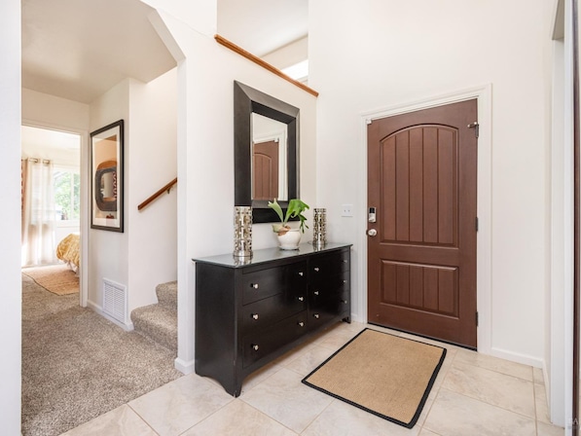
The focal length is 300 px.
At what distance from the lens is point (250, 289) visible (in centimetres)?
187

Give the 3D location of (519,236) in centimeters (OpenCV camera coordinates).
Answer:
(169, 14, 217)

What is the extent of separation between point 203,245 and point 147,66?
69.7 inches

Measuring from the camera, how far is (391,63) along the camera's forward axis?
277 centimetres

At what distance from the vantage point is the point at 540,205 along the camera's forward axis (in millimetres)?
2097

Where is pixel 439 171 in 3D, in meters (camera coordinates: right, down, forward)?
(1.26, -0.39, 2.50)

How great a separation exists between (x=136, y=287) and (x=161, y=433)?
170 centimetres

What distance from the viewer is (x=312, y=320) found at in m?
2.42

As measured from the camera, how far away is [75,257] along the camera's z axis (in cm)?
501

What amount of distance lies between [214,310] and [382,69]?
103 inches

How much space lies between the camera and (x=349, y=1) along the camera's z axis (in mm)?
3064

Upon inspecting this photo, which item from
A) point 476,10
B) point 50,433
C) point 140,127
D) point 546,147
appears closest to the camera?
point 50,433

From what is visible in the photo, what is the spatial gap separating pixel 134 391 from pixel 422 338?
2255 mm

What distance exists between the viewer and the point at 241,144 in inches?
93.8

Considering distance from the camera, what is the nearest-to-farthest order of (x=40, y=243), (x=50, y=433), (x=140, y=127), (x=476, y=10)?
(x=50, y=433)
(x=476, y=10)
(x=140, y=127)
(x=40, y=243)

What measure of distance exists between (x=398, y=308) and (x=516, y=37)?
2.35m

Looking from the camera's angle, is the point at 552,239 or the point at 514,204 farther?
the point at 514,204

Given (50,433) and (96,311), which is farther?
(96,311)

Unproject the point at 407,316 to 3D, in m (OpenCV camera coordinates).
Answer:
(1.06, 0.90, 2.69)

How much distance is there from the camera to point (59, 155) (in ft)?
21.7

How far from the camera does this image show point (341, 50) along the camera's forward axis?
10.2 ft

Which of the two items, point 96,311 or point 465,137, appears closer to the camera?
point 465,137

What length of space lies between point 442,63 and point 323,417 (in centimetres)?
280
